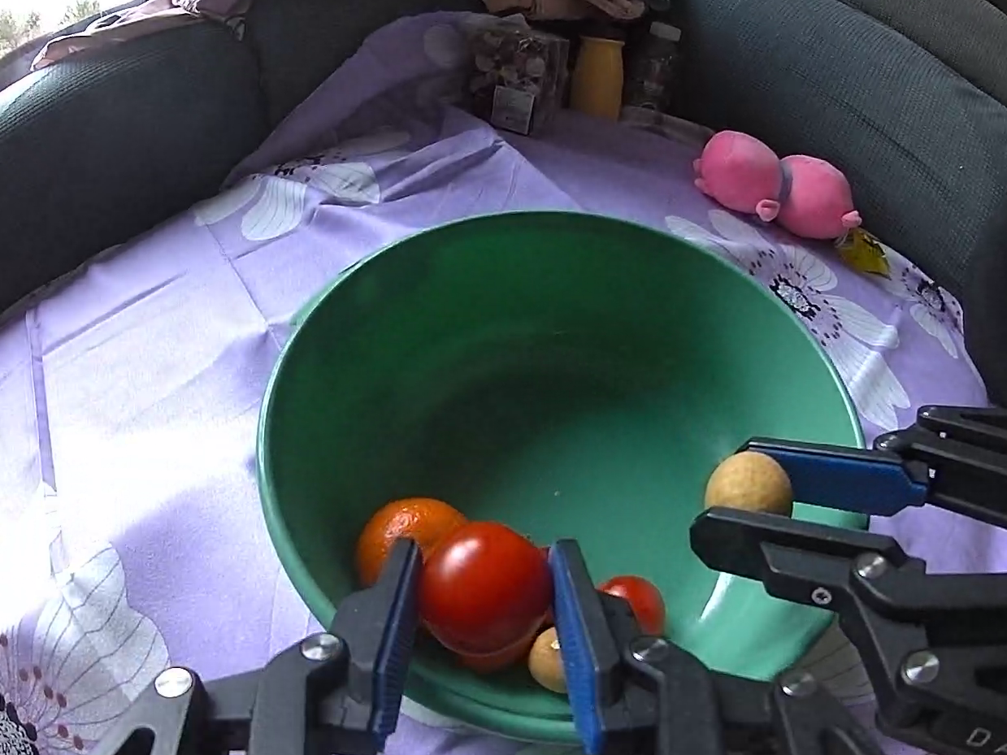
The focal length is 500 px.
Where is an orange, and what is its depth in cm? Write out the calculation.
Location: (418, 519)
Edge pixels: (355, 555), (455, 509)
Size in pixels = √((455 − 355)² + (555 − 509)²) = 110 px
Physical size ≈ 3.8 cm
Distance = focal length × physical size ÷ size in pixels = 500 × 3.8 ÷ 110 = 17.3 cm
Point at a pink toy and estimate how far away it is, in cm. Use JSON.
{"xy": [803, 193], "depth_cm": 38.0}
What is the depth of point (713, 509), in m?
0.112
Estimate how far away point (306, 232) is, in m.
0.322
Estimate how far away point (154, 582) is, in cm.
15.4
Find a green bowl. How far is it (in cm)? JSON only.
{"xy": [554, 376], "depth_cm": 24.3}
